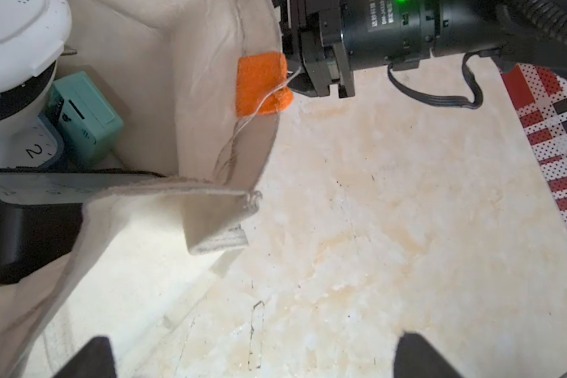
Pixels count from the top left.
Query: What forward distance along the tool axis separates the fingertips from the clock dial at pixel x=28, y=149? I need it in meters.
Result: Roughly 0.221 meters ahead of the tips.
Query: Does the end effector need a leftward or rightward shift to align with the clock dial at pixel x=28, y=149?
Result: That's left.
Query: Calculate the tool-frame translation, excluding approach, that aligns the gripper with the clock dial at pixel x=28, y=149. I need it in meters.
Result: Go 0.190 meters to the left and 0.062 meters down.
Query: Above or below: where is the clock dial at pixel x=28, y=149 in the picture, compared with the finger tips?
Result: In the picture, the clock dial at pixel x=28, y=149 is above the finger tips.
